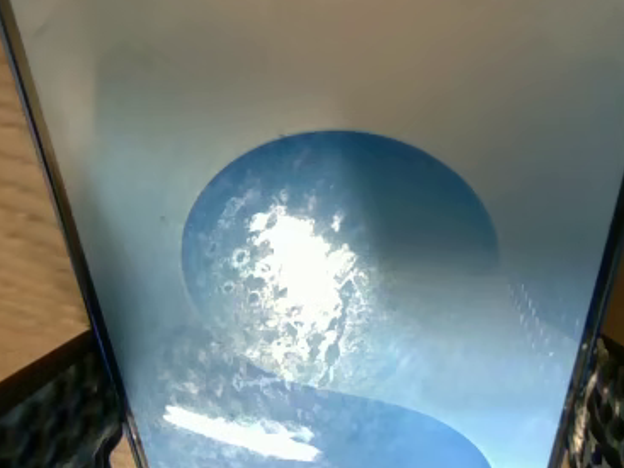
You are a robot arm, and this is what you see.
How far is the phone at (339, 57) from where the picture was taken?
About 3 inches
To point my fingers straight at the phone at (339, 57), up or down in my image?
Up
